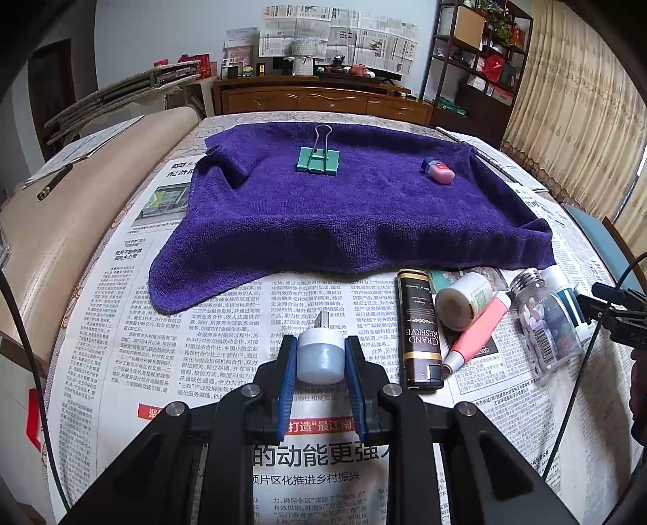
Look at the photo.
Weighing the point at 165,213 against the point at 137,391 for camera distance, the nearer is the point at 137,391.
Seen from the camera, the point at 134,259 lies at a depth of sixteen centimetres.
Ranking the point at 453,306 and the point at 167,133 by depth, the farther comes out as the point at 167,133.
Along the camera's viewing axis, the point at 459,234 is fifteen centimetres out.
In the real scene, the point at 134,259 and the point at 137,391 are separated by eleven centimetres, point to point.
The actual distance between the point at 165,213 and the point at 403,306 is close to twenty-two centimetres.
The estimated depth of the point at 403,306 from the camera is fourteen centimetres.
